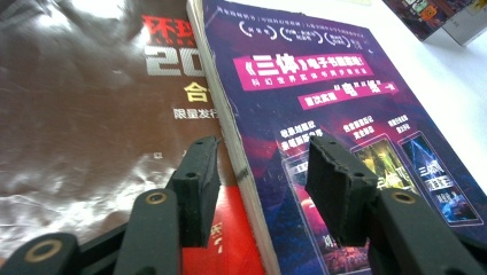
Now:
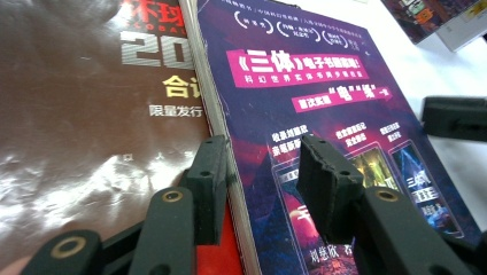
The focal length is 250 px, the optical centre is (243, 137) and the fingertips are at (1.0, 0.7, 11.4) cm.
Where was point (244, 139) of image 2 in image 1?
[253, 136]
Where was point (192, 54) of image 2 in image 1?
[203, 64]
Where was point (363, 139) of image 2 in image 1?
[371, 131]
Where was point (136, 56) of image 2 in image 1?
[159, 68]
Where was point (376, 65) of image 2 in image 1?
[380, 62]
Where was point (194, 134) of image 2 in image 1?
[215, 133]
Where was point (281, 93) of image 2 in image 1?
[288, 93]
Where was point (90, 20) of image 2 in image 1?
[118, 39]
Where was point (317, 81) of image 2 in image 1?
[322, 80]
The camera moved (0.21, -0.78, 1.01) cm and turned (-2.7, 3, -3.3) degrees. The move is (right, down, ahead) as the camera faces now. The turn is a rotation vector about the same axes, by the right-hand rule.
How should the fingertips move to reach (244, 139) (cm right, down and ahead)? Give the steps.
Same point in image 1: (253, 136)
Lens distortion: small
Corrected for the turn = (253, 136) rotated by (2.7, -3, 3.3) degrees = (240, 124)
Shift in y = 124 - 139 = -15 px
Pixels from centre = 124 - 137 = -13 px
Depth = (focal length * move down - pixels from centre * move ahead) / shift = (250 * (-0.78) - (-13) * 1.01) / (-15) = (-195 - (-13.13)) / (-15) = -181.87 / (-15) = 12.1 cm
Right of the camera = (x - centre x) * depth / focal length = (244 - 243) * 12.1 / 250 = 0.0 cm
Down from the camera = (y - centre y) * depth / focal length = (139 - 137) * 12.1 / 250 = 0.1 cm
From the fingertips = (right, down, depth) - fingertips = (0.0, 0.1, 12.1) - (1.0, 0.7, 11.4) = (-1.0, -0.6, 0.7) cm
Between the fingers? maybe
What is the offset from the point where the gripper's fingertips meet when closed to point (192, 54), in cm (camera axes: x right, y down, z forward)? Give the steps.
Same point in image 1: (203, 64)
Lens distortion: small
Corrected for the turn = (203, 64) rotated by (2.7, -3, 3.3) degrees = (193, 48)
Shift in y = 48 - 54 = -6 px, too small to triangulate
Estimated depth ≈ 14.0 cm
Right of the camera = (x - centre x) * depth / focal length = (192 - 243) * 14.0 / 250 = -2.9 cm
Down from the camera = (y - centre y) * depth / focal length = (54 - 137) * 14.0 / 250 = -4.6 cm
From the fingertips = (right, down, depth) - fingertips = (-2.9, -4.6, 14.0) - (1.0, 0.7, 11.4) = (-3.9, -5.3, 2.6) cm
Between the fingers? no
